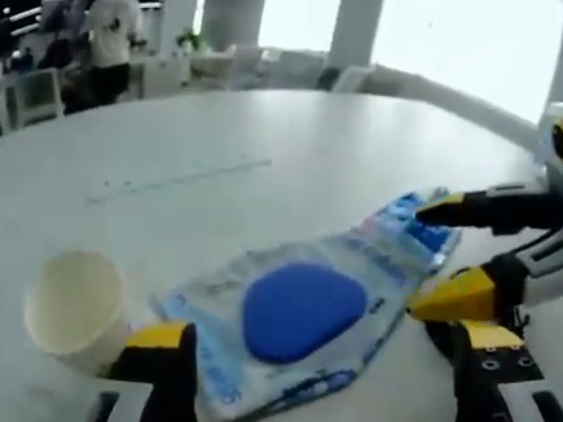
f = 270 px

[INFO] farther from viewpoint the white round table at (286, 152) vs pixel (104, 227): the white round table at (286, 152)
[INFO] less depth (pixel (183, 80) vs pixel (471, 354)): pixel (471, 354)
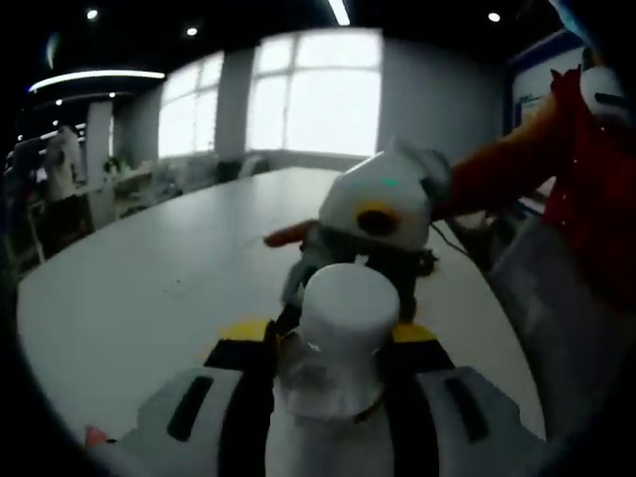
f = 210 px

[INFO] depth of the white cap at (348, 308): 0.08m
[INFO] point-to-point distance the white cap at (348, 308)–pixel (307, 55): 3.02m
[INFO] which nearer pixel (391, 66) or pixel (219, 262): pixel (219, 262)
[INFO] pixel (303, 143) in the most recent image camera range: 2.49m
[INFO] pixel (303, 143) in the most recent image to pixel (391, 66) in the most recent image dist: 1.51m
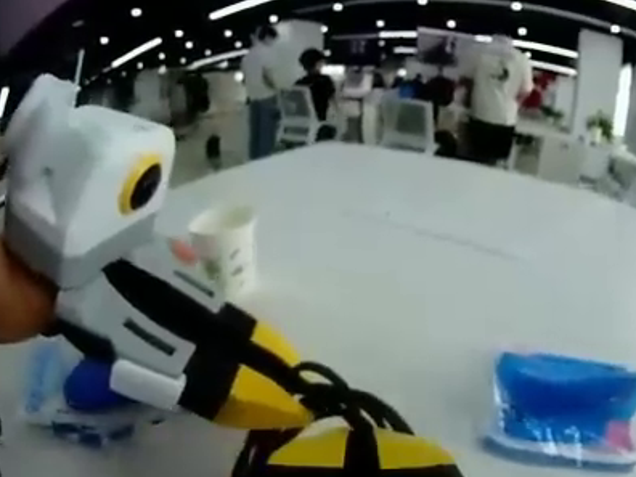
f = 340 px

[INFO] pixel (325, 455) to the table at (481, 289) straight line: 0.32m
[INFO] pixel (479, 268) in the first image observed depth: 0.12m
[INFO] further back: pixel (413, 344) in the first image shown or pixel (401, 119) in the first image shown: pixel (401, 119) in the first image shown
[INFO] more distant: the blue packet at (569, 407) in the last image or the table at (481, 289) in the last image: the table
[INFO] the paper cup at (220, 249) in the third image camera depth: 0.32m
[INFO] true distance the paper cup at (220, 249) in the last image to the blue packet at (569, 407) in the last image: 0.33m
